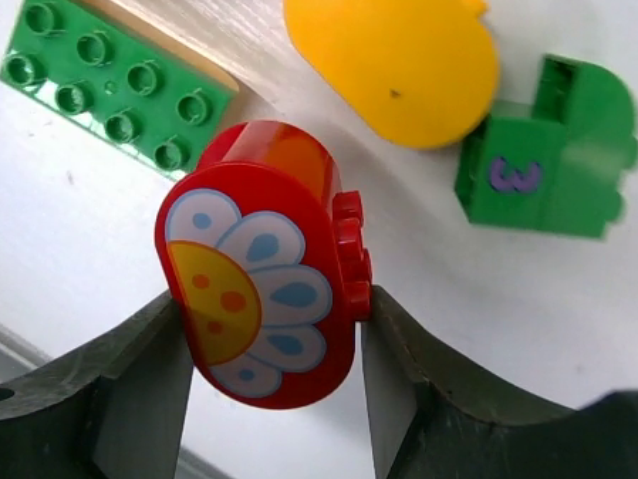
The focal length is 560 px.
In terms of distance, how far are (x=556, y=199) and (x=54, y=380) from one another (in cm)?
13.2

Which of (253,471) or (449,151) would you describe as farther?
(253,471)

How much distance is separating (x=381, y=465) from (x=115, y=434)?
2.15 inches

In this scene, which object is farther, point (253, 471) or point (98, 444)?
point (253, 471)

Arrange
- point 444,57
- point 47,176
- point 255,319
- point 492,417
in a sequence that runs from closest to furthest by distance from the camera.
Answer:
point 492,417 → point 255,319 → point 444,57 → point 47,176

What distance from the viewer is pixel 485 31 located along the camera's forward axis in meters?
0.14

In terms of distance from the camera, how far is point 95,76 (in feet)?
0.51

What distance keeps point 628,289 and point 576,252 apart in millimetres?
24

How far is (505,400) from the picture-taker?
7.5 centimetres

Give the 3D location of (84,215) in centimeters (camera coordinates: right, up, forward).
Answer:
(-8.7, 0.9, 20.3)

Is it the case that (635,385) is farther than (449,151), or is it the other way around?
(635,385)

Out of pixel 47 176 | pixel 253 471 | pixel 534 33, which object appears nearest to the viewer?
pixel 534 33

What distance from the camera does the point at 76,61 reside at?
15.3 centimetres

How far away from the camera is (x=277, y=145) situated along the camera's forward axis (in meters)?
0.12

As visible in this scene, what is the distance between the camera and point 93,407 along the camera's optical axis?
7.6cm

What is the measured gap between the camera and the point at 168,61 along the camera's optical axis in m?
0.15

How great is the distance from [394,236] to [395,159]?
28 mm

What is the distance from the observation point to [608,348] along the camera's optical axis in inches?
8.16

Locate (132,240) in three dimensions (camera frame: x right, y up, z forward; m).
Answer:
(-0.069, 0.000, 0.205)

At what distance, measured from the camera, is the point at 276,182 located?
0.11 metres

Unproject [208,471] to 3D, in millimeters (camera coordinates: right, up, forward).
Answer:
(-50, -103, 249)

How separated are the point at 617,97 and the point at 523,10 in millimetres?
42

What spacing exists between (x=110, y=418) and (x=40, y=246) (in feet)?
0.50
